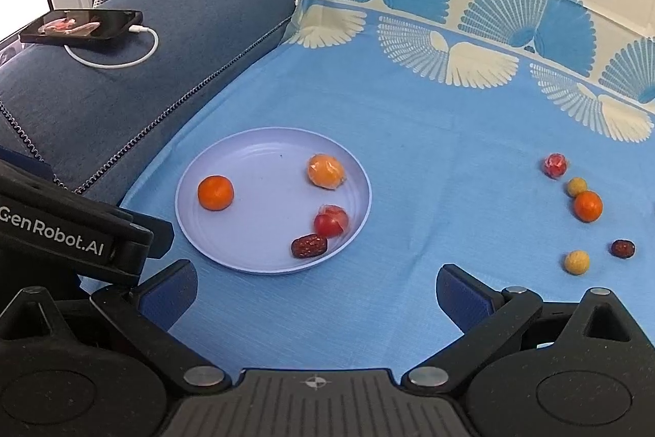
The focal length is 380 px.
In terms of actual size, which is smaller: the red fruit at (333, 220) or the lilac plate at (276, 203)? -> the red fruit
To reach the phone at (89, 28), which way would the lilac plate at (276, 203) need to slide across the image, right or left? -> left
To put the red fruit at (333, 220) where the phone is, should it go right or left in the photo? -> left
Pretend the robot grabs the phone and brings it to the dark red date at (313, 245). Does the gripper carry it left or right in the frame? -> right
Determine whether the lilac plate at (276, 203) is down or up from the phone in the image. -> down
